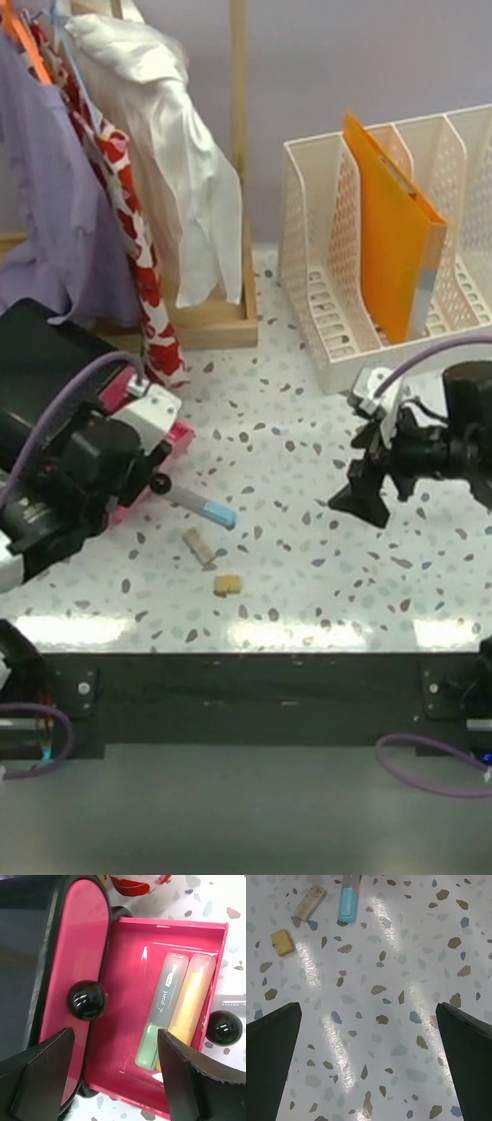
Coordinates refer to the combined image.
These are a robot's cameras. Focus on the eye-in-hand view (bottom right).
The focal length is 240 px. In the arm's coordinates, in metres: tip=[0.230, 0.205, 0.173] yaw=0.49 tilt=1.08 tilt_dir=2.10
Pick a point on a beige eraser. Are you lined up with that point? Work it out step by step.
Beige eraser: pixel (309, 901)
Where the gripper would land, going straight down: (378, 1019)
Error right in the image ≈ -0.094 m
Error up in the image ≈ 0.164 m
Image right, in the arm's axes = (cos(yaw), sin(yaw)) = (cos(0.49), sin(0.49)) = (0.882, 0.471)
Image up, in the arm's axes = (-sin(yaw), cos(yaw)) = (-0.471, 0.882)
Move = error right · image right + error up · image up = -0.094 · (0.882, 0.471) + 0.164 · (-0.471, 0.882) = (-0.160, 0.100) m
Goal = tip + move = (0.230, 0.205) + (-0.160, 0.100) = (0.070, 0.305) m
Length of the move = √((-0.160)² + 0.100²) = 0.189 m
Lined up (within 0.02 m)? 0.189 ≥ 0.02, so no
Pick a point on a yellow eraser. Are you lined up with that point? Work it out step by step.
Yellow eraser: pixel (282, 942)
Where the gripper would land, going straight down: (378, 1019)
Error right in the image ≈ -0.129 m
Error up in the image ≈ 0.104 m
Image right, in the arm's axes = (cos(yaw), sin(yaw)) = (cos(0.49), sin(0.49)) = (0.882, 0.471)
Image up, in the arm's axes = (-sin(yaw), cos(yaw)) = (-0.471, 0.882)
Move = error right · image right + error up · image up = -0.129 · (0.882, 0.471) + 0.104 · (-0.471, 0.882) = (-0.163, 0.031) m
Goal = tip + move = (0.230, 0.205) + (-0.163, 0.031) = (0.067, 0.236) m
Length of the move = √((-0.163)² + 0.031²) = 0.166 m
Lined up (within 0.02 m)? 0.166 ≥ 0.02, so no
